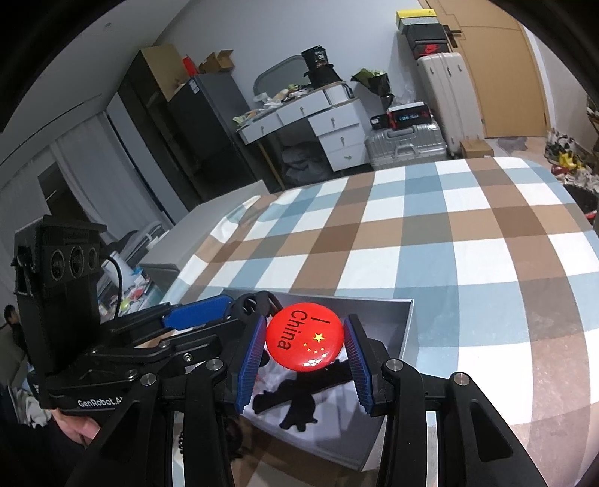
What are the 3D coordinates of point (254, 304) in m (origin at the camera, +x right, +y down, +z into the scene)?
(-0.032, 0.028, 0.143)

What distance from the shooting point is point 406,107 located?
0.963 meters

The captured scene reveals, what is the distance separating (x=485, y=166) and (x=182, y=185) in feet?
9.361

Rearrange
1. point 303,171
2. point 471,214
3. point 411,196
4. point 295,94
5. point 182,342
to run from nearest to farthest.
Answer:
point 182,342
point 471,214
point 411,196
point 295,94
point 303,171

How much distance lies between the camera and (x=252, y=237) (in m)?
0.459

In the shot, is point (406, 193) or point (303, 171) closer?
point (406, 193)

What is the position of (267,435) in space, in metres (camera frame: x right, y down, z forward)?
(-0.031, 0.142, 0.147)

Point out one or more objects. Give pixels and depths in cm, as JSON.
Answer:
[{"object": "round red badge", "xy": [304, 337], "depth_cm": 11.6}]

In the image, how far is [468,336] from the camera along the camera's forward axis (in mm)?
139

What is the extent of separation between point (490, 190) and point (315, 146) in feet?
5.859

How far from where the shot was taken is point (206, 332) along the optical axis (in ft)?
0.359

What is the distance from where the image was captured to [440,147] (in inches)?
39.99

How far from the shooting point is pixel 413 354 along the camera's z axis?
0.419ft

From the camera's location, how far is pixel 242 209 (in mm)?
559

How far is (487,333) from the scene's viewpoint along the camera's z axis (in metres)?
0.132

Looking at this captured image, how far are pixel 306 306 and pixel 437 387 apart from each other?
8.4 centimetres

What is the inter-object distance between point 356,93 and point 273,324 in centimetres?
195.3

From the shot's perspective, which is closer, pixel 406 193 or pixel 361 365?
pixel 361 365
